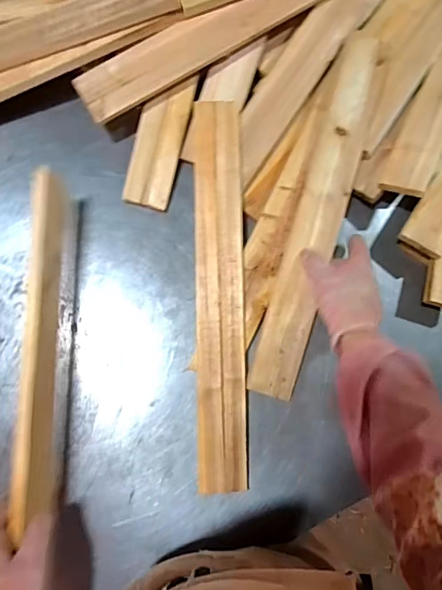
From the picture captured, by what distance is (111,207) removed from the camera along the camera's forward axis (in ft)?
1.902

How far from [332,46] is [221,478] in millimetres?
577

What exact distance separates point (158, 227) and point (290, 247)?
17.9cm

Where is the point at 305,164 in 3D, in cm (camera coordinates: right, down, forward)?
(11.2, -17.3, 57.4)

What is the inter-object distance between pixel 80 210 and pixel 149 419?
0.945ft

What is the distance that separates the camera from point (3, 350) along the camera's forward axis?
55.1 cm

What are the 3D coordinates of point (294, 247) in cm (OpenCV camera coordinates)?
(9.5, -6.1, 55.7)

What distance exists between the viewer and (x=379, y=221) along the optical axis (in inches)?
24.18

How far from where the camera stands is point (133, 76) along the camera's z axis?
1.763 ft

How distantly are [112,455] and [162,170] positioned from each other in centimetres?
37.4

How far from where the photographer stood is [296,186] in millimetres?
571

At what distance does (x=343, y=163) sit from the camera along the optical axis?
566 millimetres

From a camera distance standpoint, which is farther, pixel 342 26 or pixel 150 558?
pixel 342 26

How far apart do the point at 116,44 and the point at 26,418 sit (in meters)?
0.449

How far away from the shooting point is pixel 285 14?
0.572 meters

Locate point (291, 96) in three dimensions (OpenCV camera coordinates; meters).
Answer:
(0.095, -0.267, 0.578)

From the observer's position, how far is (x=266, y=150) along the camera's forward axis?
57.4 cm

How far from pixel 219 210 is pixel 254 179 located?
0.076 meters

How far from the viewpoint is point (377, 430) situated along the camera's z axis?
0.401 meters
